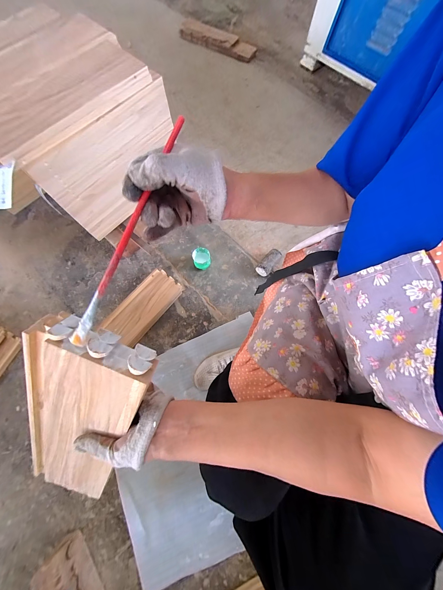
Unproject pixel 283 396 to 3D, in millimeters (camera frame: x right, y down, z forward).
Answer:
(82, 134, 278)

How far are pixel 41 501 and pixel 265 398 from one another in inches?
31.48

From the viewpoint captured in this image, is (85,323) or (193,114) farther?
(193,114)

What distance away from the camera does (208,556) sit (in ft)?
1.829

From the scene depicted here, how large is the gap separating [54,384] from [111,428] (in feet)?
0.274

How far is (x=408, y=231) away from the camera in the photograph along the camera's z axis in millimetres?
179

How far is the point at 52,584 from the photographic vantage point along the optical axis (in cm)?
47.3

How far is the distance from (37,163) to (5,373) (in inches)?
26.72

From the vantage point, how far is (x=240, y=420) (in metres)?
0.233

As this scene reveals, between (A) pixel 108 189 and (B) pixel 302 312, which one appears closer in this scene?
(B) pixel 302 312

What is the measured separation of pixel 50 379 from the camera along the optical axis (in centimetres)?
22.0

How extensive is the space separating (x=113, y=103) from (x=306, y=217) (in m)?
0.519

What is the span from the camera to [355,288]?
22.0cm

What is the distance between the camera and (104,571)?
1.820ft

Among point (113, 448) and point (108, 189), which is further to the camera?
point (108, 189)

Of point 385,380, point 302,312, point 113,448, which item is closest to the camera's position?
point 385,380

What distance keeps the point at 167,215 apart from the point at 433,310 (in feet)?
0.772

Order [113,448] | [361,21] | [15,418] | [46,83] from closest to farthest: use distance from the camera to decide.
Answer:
[113,448] → [46,83] → [15,418] → [361,21]

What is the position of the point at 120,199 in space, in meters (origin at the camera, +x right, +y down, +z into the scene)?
(-0.309, -0.291, 0.641)

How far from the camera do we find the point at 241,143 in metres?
0.993

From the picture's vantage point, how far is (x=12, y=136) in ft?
1.388

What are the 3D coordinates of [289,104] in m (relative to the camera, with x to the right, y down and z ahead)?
(0.346, -0.980, 1.076)
